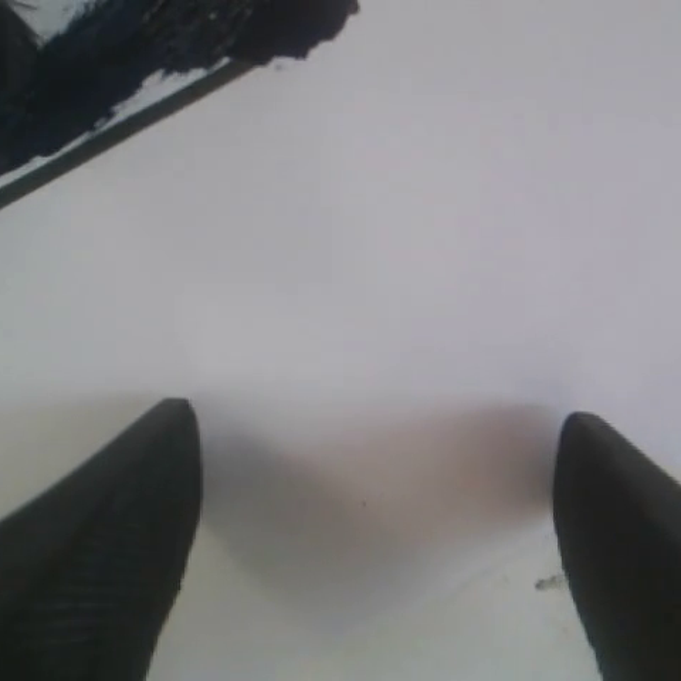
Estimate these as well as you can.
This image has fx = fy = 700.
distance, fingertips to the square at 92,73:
8.7 cm.
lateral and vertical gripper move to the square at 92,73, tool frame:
4.9 cm to the left; 6.8 cm up.
